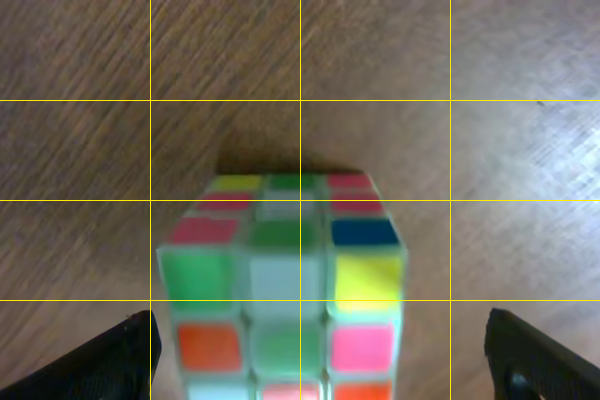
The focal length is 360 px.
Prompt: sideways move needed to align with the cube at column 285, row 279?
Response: 0.6 cm to the left

